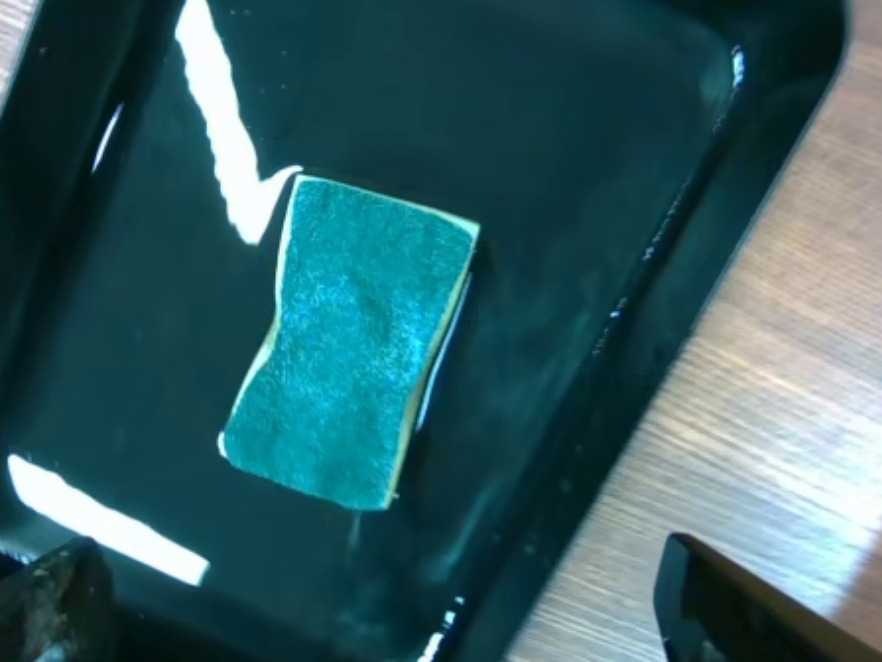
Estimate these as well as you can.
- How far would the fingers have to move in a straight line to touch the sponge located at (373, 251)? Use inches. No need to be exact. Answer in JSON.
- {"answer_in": 4}
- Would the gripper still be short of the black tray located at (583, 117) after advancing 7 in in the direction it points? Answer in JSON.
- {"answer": false}
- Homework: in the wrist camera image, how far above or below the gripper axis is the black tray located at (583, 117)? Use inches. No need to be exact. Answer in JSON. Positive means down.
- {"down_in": -2}
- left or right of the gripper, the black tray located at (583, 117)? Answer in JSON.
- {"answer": "right"}
